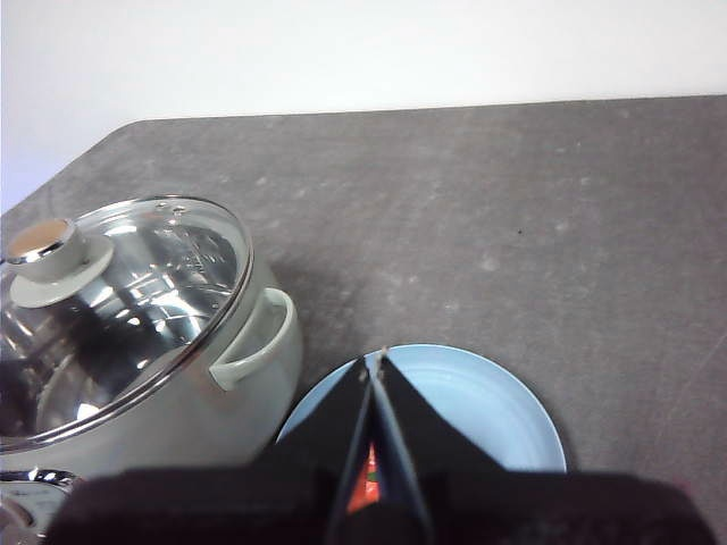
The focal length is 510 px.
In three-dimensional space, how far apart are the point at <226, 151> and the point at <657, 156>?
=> 0.599 m
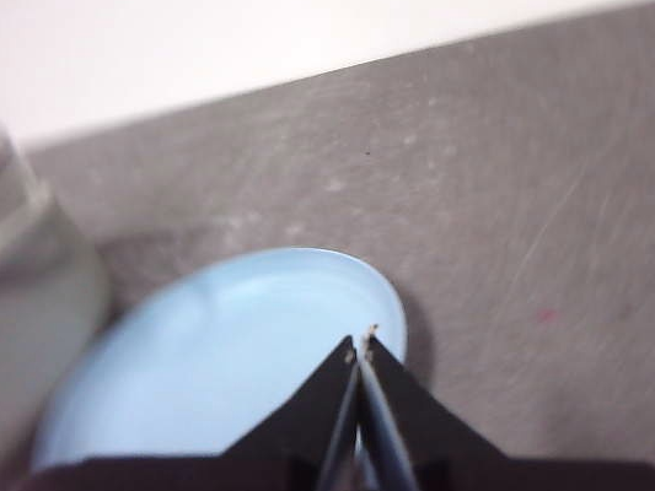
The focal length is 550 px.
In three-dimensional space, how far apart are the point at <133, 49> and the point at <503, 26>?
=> 0.508 m
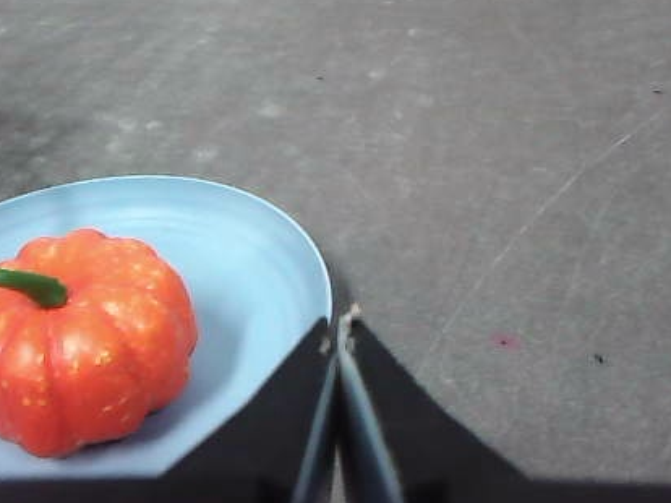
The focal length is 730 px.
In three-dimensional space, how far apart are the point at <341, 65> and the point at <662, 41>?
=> 0.235 m
